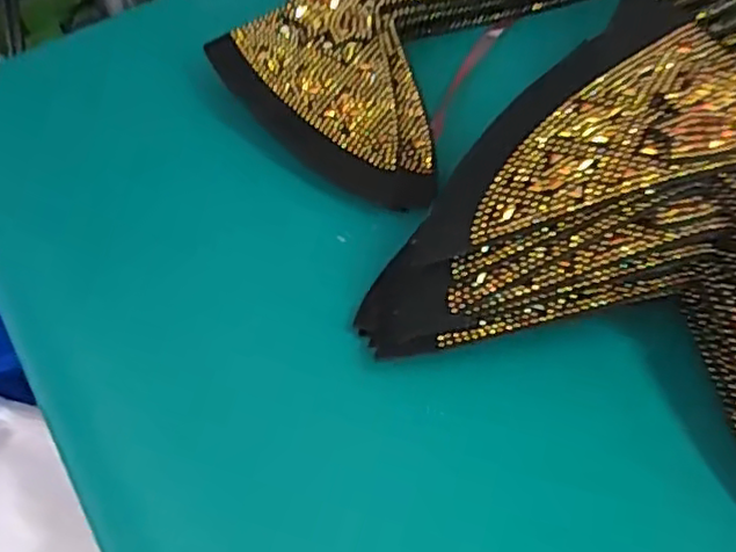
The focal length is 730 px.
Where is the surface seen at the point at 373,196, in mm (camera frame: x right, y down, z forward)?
(4, -39, 364)

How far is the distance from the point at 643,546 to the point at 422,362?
0.116m

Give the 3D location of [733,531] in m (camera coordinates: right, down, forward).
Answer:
(0.142, 0.099, 0.270)

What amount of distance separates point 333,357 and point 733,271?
0.165 meters

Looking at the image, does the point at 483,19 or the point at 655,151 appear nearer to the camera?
the point at 655,151

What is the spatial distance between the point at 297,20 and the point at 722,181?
25.1 centimetres

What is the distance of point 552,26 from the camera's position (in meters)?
0.435

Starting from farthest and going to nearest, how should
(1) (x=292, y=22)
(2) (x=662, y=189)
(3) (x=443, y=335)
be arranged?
(1) (x=292, y=22), (3) (x=443, y=335), (2) (x=662, y=189)

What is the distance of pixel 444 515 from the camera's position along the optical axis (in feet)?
0.977

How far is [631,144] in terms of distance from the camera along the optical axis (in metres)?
0.282

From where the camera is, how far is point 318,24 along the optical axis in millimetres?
414

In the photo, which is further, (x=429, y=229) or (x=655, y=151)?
(x=429, y=229)

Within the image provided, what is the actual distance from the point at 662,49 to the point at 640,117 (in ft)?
0.136

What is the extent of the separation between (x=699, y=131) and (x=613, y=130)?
0.106 feet

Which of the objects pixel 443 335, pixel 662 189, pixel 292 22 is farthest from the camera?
pixel 292 22

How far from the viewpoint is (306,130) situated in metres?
0.388

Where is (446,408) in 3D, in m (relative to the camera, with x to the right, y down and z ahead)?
(0.034, 0.056, 0.306)

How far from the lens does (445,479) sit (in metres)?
0.301

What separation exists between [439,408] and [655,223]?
115 millimetres

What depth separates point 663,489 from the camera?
0.285 metres

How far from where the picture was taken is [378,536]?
294 mm

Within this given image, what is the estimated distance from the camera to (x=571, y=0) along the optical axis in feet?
1.452

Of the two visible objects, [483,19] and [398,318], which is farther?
[483,19]
